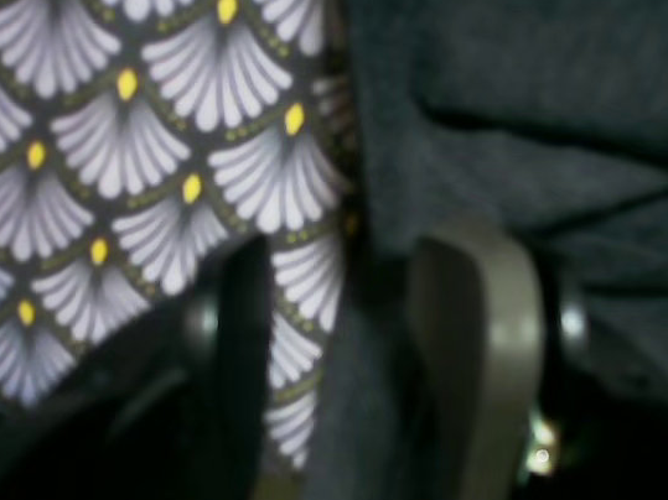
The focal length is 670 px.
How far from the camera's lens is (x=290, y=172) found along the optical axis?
15.5cm

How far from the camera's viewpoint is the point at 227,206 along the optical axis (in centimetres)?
15.8

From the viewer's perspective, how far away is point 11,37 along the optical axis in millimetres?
160

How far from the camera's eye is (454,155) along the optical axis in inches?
5.21

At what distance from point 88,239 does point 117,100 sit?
3.3cm

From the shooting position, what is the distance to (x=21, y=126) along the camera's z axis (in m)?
0.16

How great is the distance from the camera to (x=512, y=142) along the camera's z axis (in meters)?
0.13

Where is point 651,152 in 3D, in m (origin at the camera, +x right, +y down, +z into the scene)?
(0.060, -0.018, 0.125)

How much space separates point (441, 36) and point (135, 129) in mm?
73

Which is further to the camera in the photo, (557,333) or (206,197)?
(206,197)

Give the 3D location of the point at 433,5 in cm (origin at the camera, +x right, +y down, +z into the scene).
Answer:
(1.9, -4.5, 12.9)

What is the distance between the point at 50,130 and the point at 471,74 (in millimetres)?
98

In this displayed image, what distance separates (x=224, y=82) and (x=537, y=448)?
105 mm

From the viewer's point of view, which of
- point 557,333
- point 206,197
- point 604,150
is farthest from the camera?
point 206,197

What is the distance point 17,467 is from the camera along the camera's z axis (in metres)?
0.07

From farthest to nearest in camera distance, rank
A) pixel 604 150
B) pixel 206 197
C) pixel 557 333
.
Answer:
1. pixel 206 197
2. pixel 604 150
3. pixel 557 333

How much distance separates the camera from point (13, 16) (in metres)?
0.16

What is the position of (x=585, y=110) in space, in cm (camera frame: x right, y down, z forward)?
(4.6, -2.5, 12.4)

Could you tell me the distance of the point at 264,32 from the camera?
151 mm

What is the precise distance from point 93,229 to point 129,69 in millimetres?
38

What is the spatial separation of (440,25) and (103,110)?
3.11 inches

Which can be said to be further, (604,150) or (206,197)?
(206,197)

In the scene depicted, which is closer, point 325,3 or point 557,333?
point 557,333
